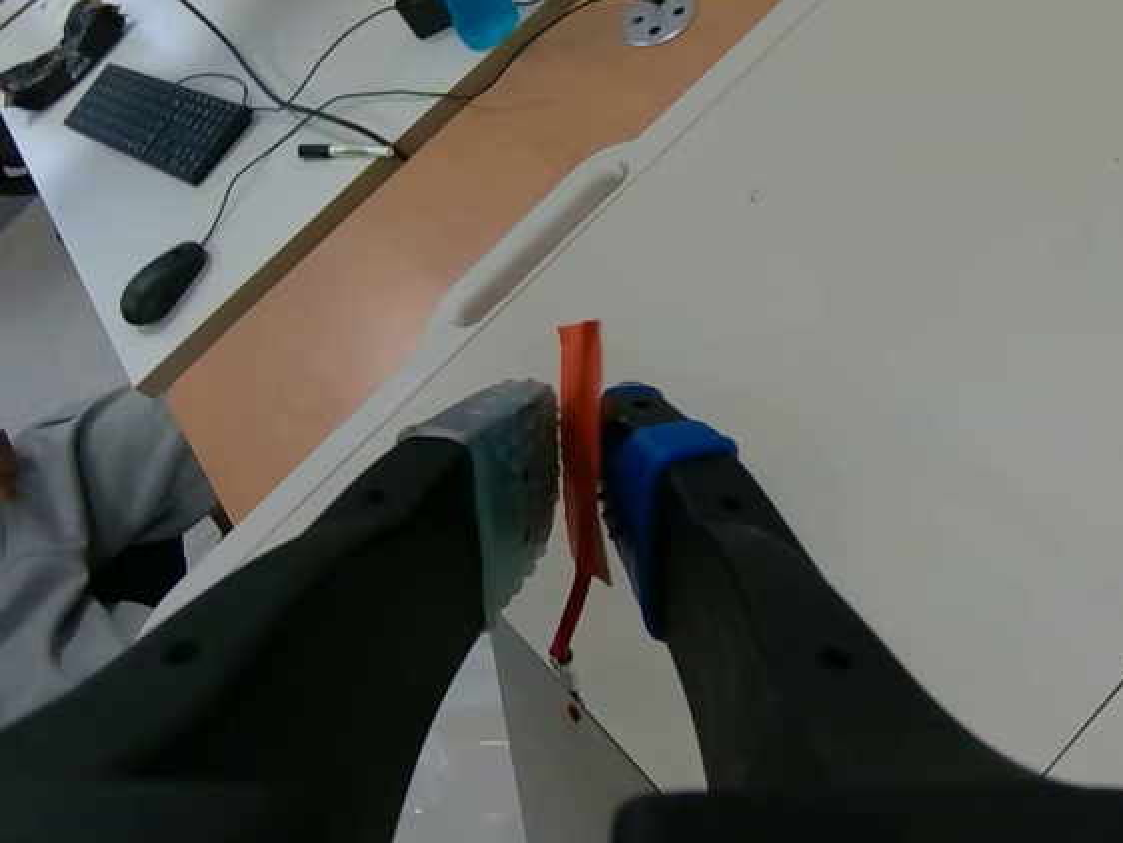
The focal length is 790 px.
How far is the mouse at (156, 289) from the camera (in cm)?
79.7
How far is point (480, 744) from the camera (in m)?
0.248
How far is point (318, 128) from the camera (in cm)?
87.3
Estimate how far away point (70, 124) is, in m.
1.109
